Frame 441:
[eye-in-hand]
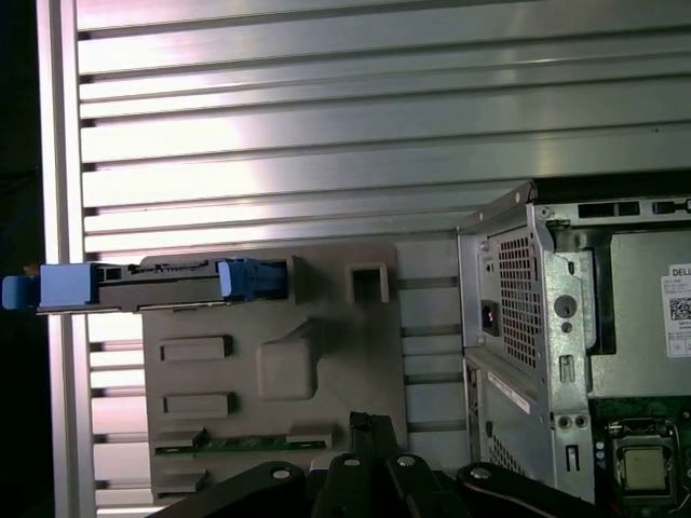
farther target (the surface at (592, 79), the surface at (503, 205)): surface at (592, 79)
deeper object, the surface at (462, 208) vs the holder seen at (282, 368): surface at (462, 208)
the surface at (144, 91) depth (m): 0.38
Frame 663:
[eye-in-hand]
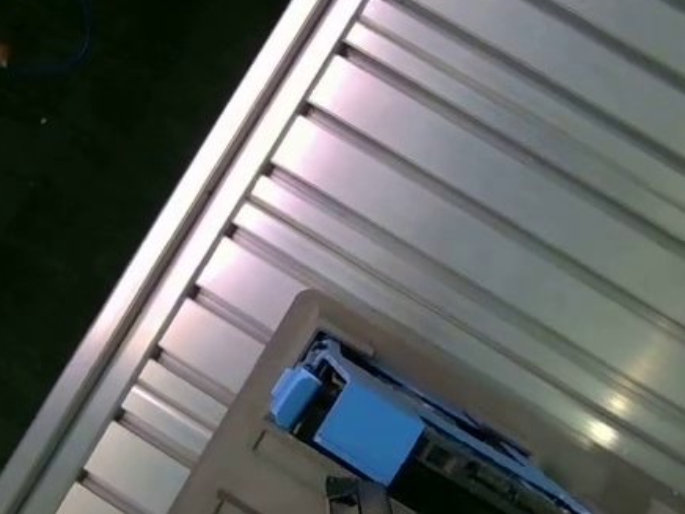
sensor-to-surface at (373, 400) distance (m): 0.19
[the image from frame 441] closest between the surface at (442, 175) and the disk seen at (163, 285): disk seen at (163, 285)
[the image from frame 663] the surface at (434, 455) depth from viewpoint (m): 0.19
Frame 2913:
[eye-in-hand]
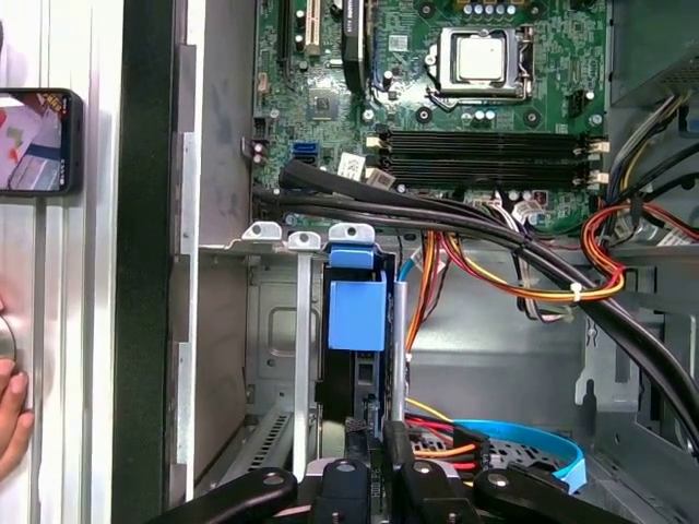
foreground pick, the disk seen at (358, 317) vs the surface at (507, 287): disk seen at (358, 317)
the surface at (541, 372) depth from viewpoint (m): 0.32
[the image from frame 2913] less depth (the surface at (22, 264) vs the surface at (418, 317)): surface at (418, 317)
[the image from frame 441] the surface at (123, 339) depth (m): 0.37
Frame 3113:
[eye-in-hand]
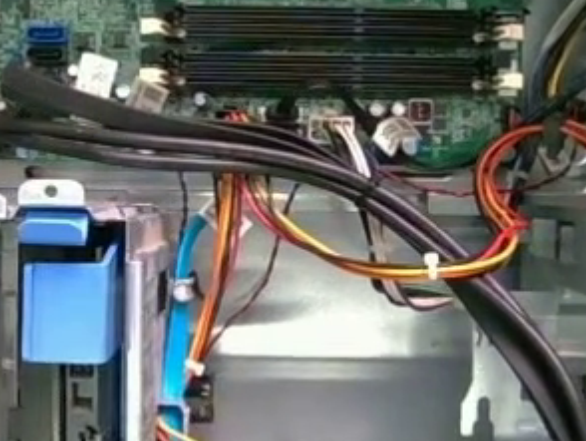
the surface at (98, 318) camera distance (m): 0.20
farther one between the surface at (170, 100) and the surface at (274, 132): surface at (170, 100)
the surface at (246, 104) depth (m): 0.34
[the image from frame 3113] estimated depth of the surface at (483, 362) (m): 0.31
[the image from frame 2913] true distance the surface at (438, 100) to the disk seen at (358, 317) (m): 0.20
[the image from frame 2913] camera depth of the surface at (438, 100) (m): 0.30
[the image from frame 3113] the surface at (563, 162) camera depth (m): 0.35
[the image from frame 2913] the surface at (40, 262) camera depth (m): 0.33
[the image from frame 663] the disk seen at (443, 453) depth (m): 0.19
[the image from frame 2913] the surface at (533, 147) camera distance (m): 0.29
